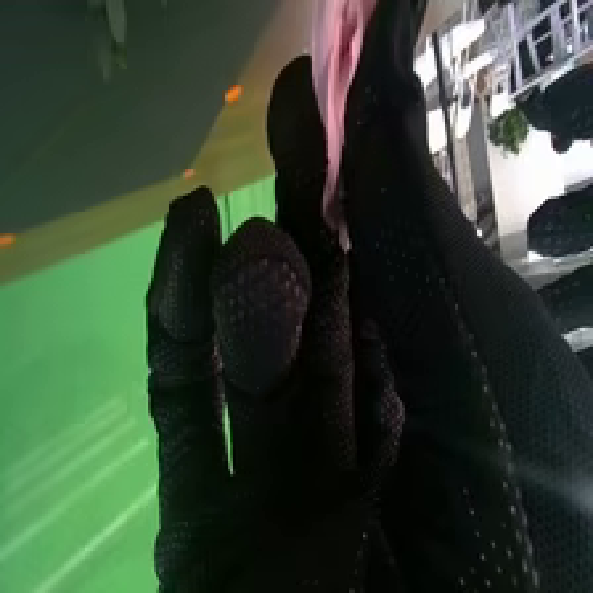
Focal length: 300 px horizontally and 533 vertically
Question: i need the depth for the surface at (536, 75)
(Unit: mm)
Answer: 2283

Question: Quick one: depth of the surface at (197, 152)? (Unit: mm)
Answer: 301

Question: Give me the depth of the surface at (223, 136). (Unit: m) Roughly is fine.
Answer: 0.30

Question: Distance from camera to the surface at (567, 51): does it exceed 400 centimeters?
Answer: no

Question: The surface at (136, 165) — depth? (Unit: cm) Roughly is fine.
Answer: 26

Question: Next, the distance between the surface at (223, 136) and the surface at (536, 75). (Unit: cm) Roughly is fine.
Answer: 288

